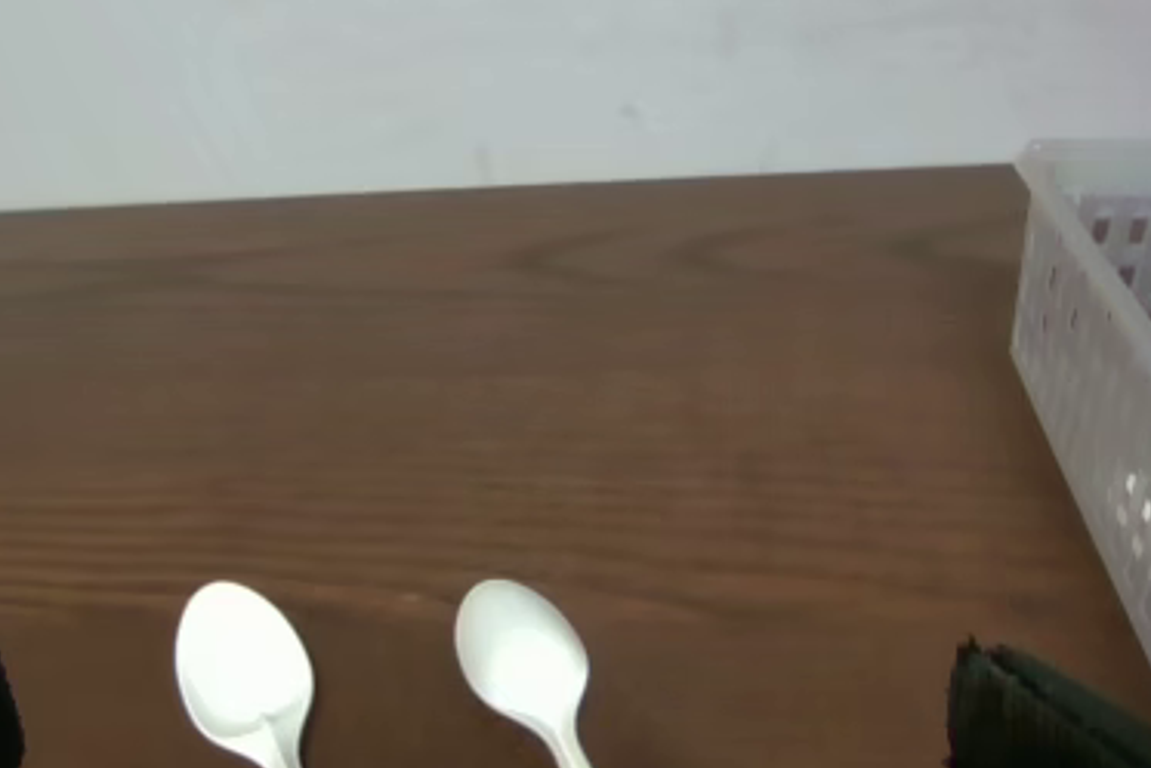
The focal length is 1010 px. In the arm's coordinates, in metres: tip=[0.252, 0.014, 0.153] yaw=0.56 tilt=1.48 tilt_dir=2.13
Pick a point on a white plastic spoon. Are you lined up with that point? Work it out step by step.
White plastic spoon: at (239, 652)
Spot straight below the gripper: below the picture
Offset right in the picture ~ -0.082 m
Offset up in the picture ~ 0.147 m
Picture right, in the arm's axes = (cos(yaw), sin(yaw)) = (cos(0.56), sin(0.56)) = (0.847, 0.531)
Picture up, in the arm's axes = (-sin(yaw), cos(yaw)) = (-0.531, 0.847)
Move = offset right * picture right + offset up * picture up = -0.082 * (0.847, 0.531) + 0.147 * (-0.531, 0.847) = (-0.148, 0.081) m
Goal = tip + move = (0.252, 0.014) + (-0.148, 0.081) = (0.104, 0.095) m
Distance to move = sqrt((-0.148)**2 + 0.081**2) = 0.169 m
Lined up (within 0.02 m)? 0.169 >= 0.02, so no
